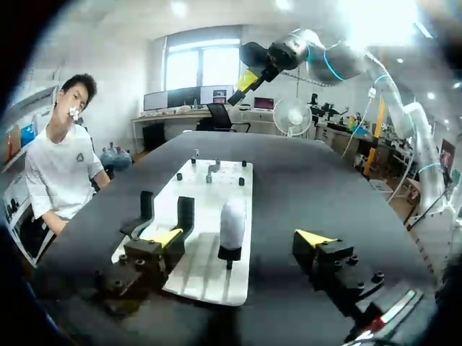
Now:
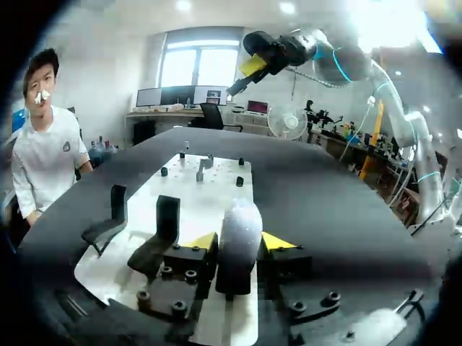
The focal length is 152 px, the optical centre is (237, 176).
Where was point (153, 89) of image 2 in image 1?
[159, 93]
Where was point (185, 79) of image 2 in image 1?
[189, 81]
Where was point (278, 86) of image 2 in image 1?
[282, 81]
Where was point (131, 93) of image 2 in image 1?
[137, 98]
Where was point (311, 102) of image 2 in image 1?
[316, 96]
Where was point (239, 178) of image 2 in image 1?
[241, 178]
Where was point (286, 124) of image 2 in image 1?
[291, 120]
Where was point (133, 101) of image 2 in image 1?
[141, 106]
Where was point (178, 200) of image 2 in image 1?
[193, 199]
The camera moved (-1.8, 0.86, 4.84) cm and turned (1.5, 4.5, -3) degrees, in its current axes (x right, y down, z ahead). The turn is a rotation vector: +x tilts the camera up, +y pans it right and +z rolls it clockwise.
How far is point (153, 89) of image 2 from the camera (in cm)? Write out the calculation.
Match in image 1: (159, 93)
Lens distortion: too large to triangulate
Estimated depth ≈ 211.1 cm
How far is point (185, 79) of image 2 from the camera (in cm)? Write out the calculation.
Match in image 1: (189, 81)
Lens distortion: too large to triangulate
Estimated depth ≈ 245.9 cm
